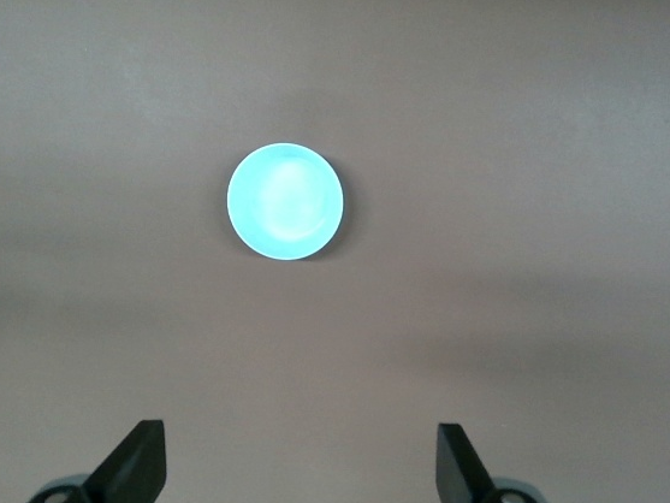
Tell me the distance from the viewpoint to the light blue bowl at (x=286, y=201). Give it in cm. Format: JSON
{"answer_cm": 51.9}
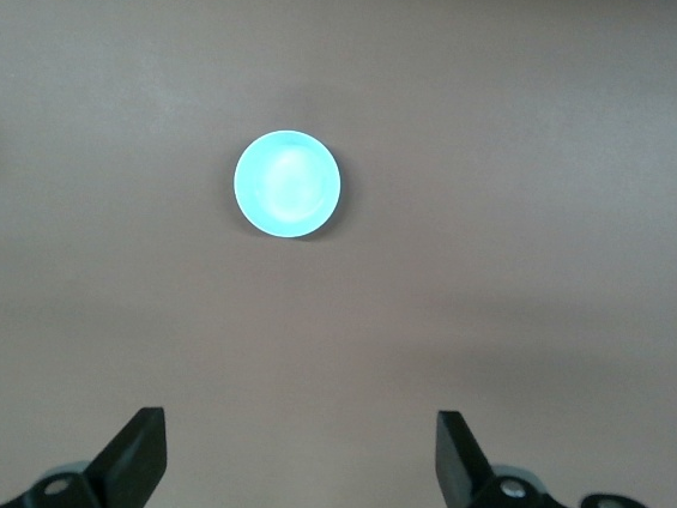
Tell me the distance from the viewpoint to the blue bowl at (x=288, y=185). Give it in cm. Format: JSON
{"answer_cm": 56.0}
